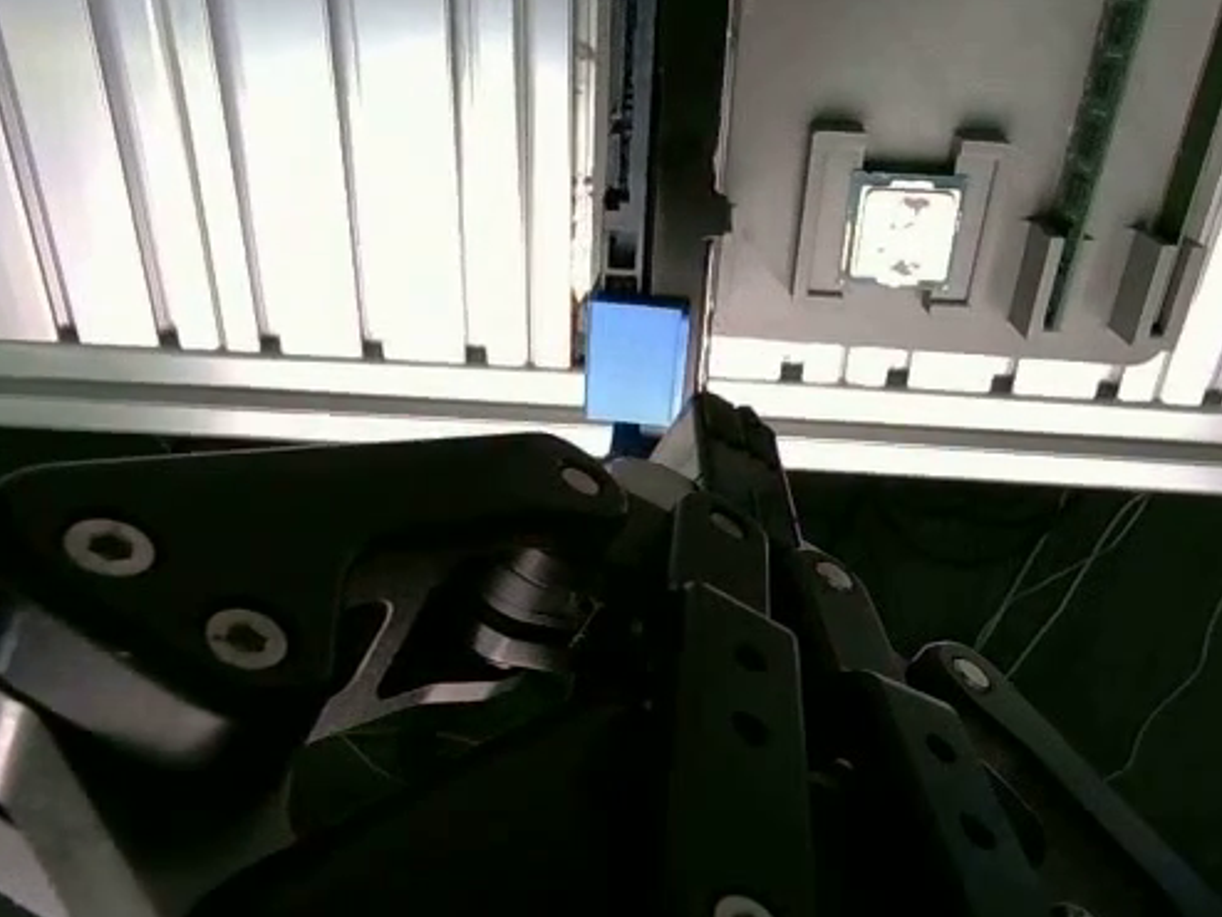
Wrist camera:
If the fingers spread to 80 mm, is the square processor chip narrow enough for them? Answer yes or no.
=> yes
Picture the camera frozen in place: which way must the grey holder block at column 836, row 154 move to reach the horizontal centre of the image?
=> left
